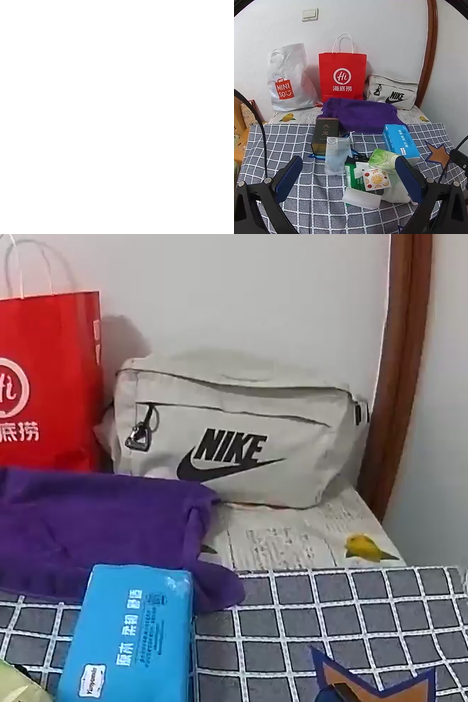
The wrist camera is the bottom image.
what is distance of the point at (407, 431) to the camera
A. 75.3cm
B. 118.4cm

A.

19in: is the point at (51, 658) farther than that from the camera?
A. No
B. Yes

A.

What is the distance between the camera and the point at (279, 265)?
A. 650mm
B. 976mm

A.

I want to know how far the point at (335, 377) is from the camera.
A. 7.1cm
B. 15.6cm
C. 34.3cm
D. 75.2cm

D.

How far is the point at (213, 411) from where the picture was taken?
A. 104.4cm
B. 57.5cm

B.

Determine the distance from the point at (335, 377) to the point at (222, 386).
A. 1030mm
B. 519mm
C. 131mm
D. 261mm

D.

